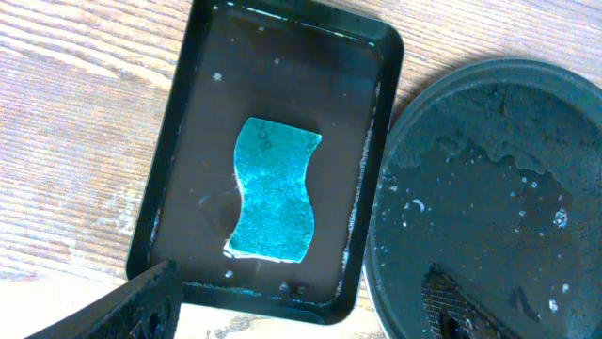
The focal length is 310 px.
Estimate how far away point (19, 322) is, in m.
0.25
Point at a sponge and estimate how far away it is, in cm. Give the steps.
Location: (273, 189)
Opposite edges: (269, 258), (279, 124)
Size in pixels = sqrt((279 - 269)^2 + (258 - 124)^2) = 134 px
Actual size ≈ 11.6 cm
Depth = focal length * actual size / size in pixels = 310 * 11.6 / 134 = 26.8 cm
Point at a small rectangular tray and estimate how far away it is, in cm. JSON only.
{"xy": [167, 141], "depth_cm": 25.8}
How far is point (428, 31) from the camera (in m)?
0.33
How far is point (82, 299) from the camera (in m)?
0.26
